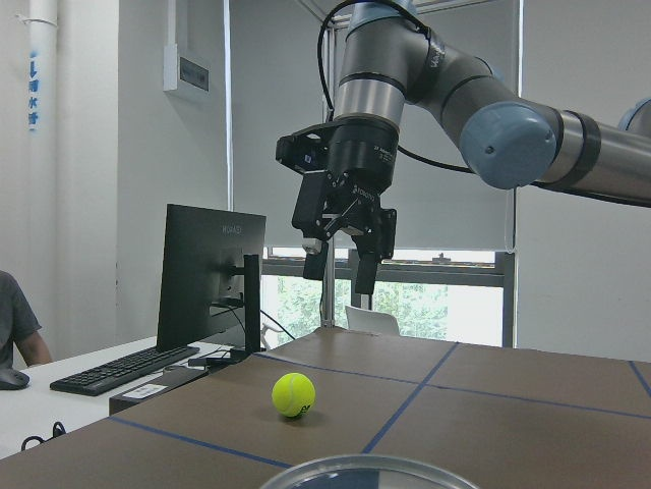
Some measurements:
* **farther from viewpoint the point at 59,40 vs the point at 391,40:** the point at 59,40
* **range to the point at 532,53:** 227 centimeters
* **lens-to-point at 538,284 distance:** 229 centimeters
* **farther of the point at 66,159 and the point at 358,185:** the point at 66,159
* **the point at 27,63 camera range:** 226 centimeters
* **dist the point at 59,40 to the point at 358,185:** 246 centimeters
